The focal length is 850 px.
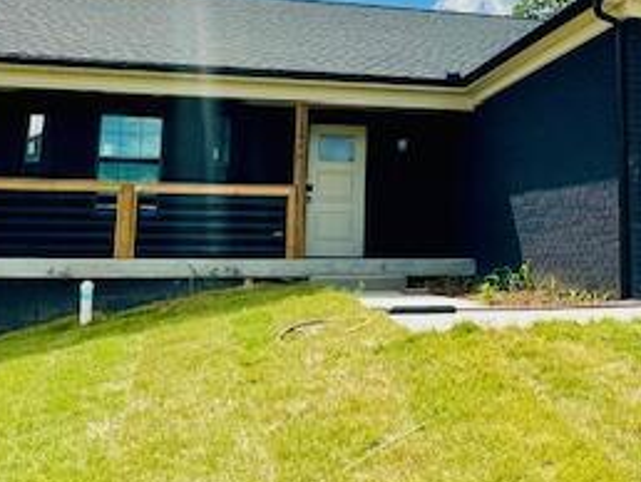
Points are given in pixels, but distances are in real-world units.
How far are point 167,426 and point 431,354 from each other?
1.55 metres

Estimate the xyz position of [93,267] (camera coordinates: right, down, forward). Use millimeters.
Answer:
(-2618, 244, 11030)

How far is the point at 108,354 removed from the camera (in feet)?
25.8

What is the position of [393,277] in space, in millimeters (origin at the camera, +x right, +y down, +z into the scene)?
(984, 455, 11359)

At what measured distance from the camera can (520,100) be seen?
10302 millimetres

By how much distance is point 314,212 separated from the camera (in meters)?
13.0

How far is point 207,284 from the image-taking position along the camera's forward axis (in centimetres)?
1115

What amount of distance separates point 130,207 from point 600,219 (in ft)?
19.4

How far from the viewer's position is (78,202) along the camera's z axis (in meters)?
13.0

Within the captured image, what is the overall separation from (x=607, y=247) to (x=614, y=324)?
2380 millimetres

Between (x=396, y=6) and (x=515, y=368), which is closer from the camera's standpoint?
(x=515, y=368)

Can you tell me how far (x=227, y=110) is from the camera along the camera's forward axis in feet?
42.5

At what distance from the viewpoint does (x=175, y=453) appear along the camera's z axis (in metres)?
4.73

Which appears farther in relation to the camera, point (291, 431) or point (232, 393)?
point (232, 393)

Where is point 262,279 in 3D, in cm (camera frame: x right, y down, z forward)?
(-67, 44, 1121)

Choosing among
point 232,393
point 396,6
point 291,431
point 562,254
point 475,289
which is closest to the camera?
point 291,431

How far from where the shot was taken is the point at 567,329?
561cm

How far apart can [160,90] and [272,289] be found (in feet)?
11.4

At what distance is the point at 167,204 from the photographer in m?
13.0

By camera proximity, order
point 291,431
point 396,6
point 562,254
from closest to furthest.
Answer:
point 291,431, point 562,254, point 396,6

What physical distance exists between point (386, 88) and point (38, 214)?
5.15 meters

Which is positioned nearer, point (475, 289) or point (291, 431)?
point (291, 431)

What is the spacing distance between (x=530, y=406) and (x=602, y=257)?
4044 millimetres
